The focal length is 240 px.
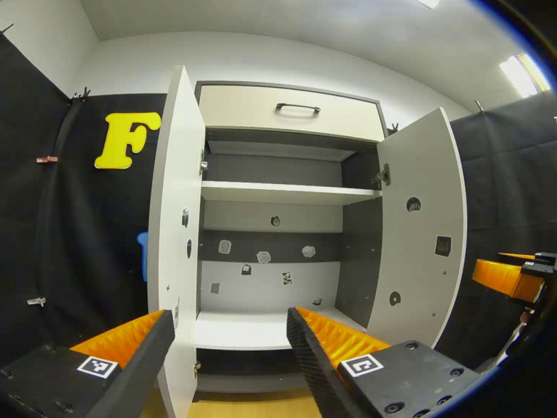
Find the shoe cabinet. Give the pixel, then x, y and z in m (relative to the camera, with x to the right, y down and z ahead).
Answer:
[285,190], at (0.015, -0.046, 0.502)

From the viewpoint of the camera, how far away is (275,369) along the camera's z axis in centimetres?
60.5

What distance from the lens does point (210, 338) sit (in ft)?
1.57

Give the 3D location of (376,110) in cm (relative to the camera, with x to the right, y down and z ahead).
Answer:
(31.5, -32.9, 60.7)

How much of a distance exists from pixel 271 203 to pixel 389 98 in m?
1.36

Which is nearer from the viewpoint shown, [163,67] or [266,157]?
[266,157]

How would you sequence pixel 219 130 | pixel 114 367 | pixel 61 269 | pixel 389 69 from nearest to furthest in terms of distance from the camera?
pixel 114 367, pixel 219 130, pixel 61 269, pixel 389 69

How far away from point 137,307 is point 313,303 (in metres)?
0.68

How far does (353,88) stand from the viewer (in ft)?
4.19

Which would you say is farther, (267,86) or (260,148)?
(260,148)

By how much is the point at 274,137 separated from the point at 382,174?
0.30 metres

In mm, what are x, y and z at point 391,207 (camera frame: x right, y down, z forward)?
(286, -3, 533)

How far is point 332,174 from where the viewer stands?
2.817 ft

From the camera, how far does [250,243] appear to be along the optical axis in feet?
2.43

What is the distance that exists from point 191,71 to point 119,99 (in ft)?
1.44

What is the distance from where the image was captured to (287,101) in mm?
543

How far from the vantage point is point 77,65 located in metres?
0.69

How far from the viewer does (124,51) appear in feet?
2.82
